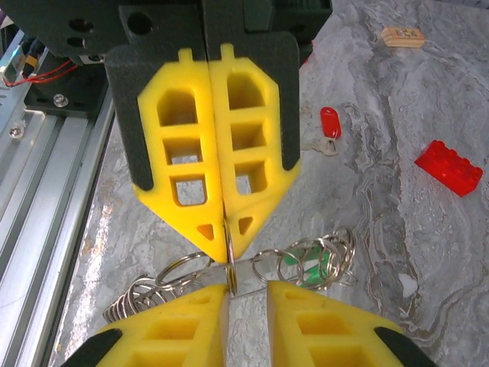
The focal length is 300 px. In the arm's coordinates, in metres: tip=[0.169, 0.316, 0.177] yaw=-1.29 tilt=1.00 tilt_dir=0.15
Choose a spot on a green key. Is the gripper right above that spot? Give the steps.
Green key: pixel (305, 264)
Spot straight below the gripper: (208, 337)
Error right in the picture ≈ 0.083 m
Error up in the picture ≈ 0.058 m
Picture right, in the arm's axes = (cos(yaw), sin(yaw)) = (cos(-1.29), sin(-1.29)) = (0.277, -0.961)
Picture up, in the arm's axes = (-sin(yaw), cos(yaw)) = (0.961, 0.277)
Move = error right × picture right + error up × picture up = 0.083 × (0.277, -0.961) + 0.058 × (0.961, 0.277) = (0.079, -0.064) m
Target = tip + move = (0.169, 0.316) + (0.079, -0.064) = (0.248, 0.252) m
Distance to move = √(0.079² + (-0.064)²) = 0.102 m
Lined up (within 0.02 m)? 0.102 ≥ 0.02, so no
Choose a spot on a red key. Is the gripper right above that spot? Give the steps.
Red key: pixel (330, 125)
Spot straight below the gripper: (208, 337)
Error right in the picture ≈ 0.132 m
Error up in the picture ≈ 0.224 m
Picture right, in the arm's axes = (cos(yaw), sin(yaw)) = (cos(-1.29), sin(-1.29)) = (0.277, -0.961)
Picture up, in the arm's axes = (-sin(yaw), cos(yaw)) = (0.961, 0.277)
Move = error right × picture right + error up × picture up = 0.132 × (0.277, -0.961) + 0.224 × (0.961, 0.277) = (0.252, -0.065) m
Target = tip + move = (0.169, 0.316) + (0.252, -0.065) = (0.421, 0.251) m
Distance to move = √(0.252² + (-0.065)²) = 0.260 m
Lined up (within 0.02 m)? 0.260 ≥ 0.02, so no
